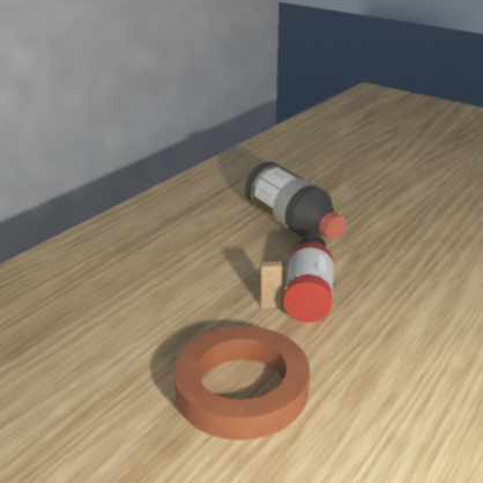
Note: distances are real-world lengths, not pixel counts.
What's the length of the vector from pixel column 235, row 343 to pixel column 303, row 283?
about 4 inches
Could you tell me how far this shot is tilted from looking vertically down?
about 59°
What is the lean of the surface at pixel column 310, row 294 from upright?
about 0°
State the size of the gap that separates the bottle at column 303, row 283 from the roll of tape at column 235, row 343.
about 2 inches
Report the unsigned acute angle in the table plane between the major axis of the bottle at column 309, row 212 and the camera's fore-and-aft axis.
about 34°
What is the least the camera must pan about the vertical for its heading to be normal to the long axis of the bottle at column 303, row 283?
about 82°
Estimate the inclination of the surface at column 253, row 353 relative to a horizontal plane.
about 90°
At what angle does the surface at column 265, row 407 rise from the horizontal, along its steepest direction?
about 1°
